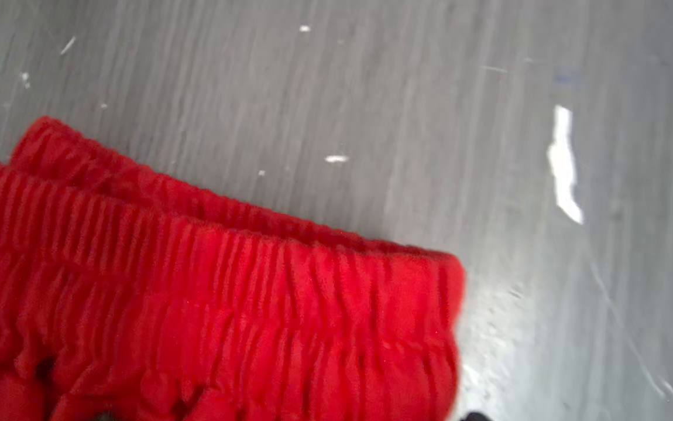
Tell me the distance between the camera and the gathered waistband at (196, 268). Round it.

Close to 4 inches.

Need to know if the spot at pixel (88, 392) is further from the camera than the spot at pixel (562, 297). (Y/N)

N

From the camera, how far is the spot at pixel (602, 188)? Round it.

Around 5 inches.

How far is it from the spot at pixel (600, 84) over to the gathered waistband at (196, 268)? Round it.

Roughly 6 inches in a straight line.

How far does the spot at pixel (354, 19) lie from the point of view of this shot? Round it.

I'd say 5 inches.

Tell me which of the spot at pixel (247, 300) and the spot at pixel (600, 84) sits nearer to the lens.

Looks like the spot at pixel (247, 300).

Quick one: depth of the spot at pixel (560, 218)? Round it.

About 5 inches from the camera.

